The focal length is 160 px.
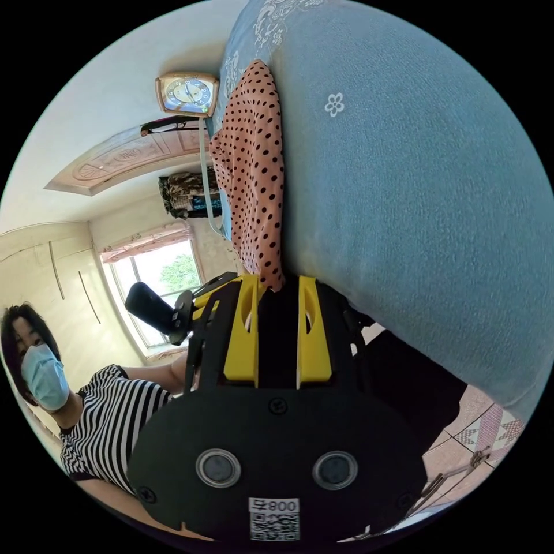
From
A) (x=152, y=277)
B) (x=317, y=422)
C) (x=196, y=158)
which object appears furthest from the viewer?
(x=152, y=277)

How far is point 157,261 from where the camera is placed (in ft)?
9.602

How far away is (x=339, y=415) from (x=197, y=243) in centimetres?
348.7

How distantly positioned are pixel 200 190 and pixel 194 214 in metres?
0.688

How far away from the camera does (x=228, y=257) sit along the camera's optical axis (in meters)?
3.367

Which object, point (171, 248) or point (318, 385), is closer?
point (318, 385)

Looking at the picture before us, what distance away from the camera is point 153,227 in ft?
8.346

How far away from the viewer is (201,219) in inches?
111.85

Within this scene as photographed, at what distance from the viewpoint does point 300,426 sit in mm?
39

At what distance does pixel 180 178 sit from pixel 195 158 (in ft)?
1.205

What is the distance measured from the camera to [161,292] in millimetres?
3216

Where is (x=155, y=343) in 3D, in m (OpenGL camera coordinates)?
(-3.427, -1.712, -3.609)

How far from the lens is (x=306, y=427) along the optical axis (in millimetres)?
39

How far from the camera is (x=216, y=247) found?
125.47 inches

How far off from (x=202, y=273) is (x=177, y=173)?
206.3 cm

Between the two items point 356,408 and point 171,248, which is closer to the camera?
point 356,408

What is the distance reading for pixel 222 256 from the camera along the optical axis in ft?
10.877

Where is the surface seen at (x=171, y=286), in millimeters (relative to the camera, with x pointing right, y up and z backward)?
(-2451, -83, -3279)

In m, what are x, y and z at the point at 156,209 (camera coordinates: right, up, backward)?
(-2.342, 1.421, -2.443)

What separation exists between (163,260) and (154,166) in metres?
2.043

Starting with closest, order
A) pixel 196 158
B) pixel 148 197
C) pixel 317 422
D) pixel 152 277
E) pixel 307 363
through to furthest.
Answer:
pixel 317 422 < pixel 307 363 < pixel 196 158 < pixel 148 197 < pixel 152 277

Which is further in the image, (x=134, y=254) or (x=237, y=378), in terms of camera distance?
(x=134, y=254)

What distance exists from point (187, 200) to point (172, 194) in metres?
0.244
